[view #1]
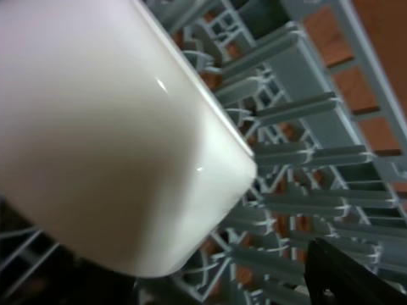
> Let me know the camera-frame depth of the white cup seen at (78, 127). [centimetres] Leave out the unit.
6.9
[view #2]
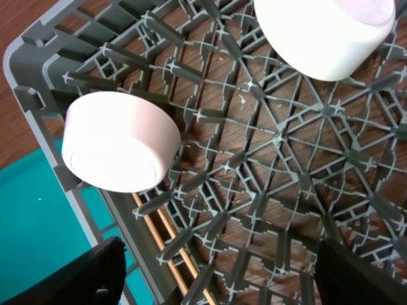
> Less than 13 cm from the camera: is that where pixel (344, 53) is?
Nope
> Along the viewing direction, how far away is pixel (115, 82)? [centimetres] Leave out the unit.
36.0
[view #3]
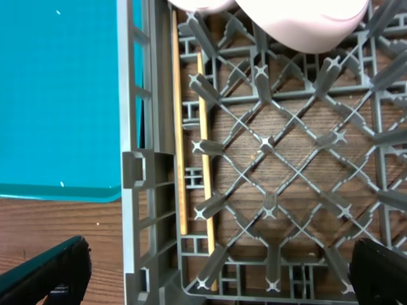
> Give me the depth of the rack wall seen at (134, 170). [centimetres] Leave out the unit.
23.7
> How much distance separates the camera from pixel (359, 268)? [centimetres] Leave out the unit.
8.7
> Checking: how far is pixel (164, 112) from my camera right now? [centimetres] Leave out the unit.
27.7
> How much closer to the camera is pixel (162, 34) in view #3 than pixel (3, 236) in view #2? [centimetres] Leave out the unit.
17.9
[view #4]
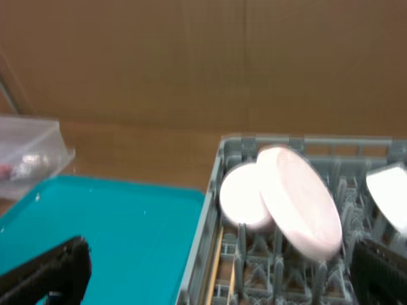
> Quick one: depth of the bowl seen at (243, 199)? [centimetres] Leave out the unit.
42.6
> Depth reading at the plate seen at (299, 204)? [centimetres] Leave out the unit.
35.9
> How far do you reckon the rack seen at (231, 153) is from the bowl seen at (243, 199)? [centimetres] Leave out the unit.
16.5
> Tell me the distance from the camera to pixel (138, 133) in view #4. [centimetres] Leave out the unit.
84.4
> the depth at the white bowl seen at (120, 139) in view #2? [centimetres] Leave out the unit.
24.3
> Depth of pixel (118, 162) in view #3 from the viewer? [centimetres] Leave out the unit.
33.5
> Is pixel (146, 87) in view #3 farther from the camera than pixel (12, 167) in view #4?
Nope
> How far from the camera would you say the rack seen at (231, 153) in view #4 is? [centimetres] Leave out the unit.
57.4
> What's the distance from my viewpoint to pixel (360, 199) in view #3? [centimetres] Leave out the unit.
25.8
